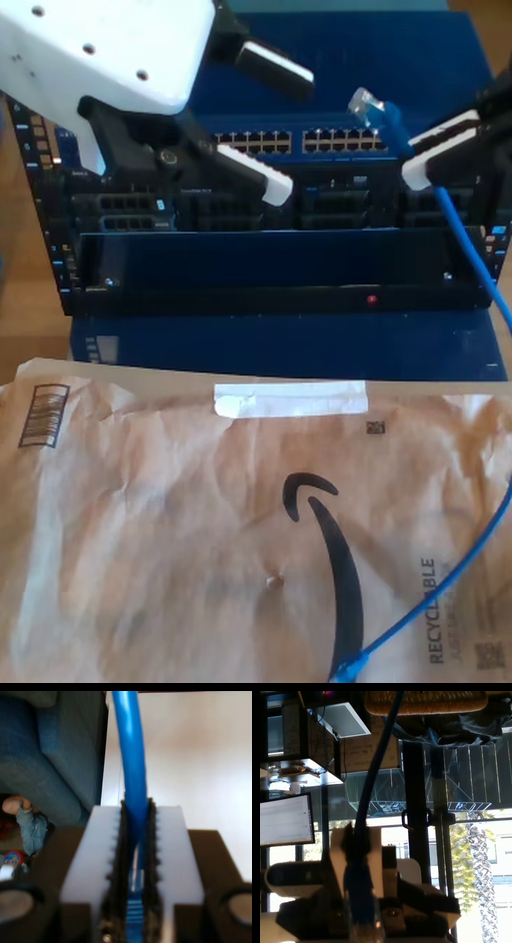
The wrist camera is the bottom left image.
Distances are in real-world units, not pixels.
distance from the spot at column 201, row 817 to the spot at column 15, row 840 is roughly 2.4 m
Of the spot at column 22, row 705 and the spot at column 205, row 793, the one sitting further away is the spot at column 205, row 793.
Relative to the camera, the spot at column 15, row 840 sits at a depth of 3.5 m.
The spot at column 203, row 712 lies at a distance from the spot at column 175, row 761 of about 0.3 m.
The spot at column 201, row 817 lies at roughly 1.6 m from the camera.
Comparing how far the spot at column 203, row 712 and the spot at column 36, row 804 are from the camera, the farther is the spot at column 203, row 712.
